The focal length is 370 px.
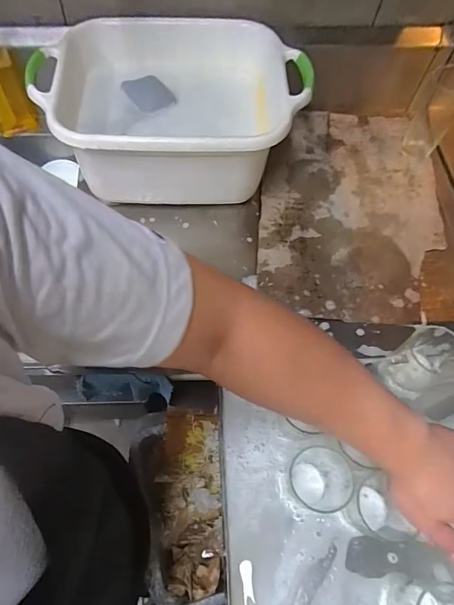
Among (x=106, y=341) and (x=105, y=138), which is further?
(x=105, y=138)

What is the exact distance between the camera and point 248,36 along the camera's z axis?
2.652 feet

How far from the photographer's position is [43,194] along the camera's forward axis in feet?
0.65

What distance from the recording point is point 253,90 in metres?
0.82

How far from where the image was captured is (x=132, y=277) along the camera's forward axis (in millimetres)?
219

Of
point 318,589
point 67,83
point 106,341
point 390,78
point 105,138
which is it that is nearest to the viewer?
point 106,341

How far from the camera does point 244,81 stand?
82.3 cm

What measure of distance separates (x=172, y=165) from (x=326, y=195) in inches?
13.11

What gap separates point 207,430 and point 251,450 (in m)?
0.26

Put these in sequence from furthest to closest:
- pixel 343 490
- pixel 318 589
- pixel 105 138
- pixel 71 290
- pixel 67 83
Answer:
pixel 67 83 > pixel 105 138 > pixel 343 490 > pixel 318 589 > pixel 71 290

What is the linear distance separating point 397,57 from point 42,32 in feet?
2.37

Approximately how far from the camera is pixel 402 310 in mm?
682

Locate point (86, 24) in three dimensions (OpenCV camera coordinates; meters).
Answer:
(-0.273, -0.512, 0.773)

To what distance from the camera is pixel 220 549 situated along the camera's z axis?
660 millimetres

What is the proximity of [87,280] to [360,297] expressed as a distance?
0.58 meters

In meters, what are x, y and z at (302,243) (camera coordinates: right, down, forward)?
(0.137, -0.099, 0.745)

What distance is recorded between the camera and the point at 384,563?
470mm

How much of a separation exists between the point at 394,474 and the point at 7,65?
961 mm

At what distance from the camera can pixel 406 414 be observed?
0.34 meters

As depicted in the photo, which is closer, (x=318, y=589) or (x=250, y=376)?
(x=250, y=376)

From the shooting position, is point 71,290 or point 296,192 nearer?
point 71,290

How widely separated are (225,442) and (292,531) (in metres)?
0.15

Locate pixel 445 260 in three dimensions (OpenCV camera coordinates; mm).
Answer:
(396, -63, 745)
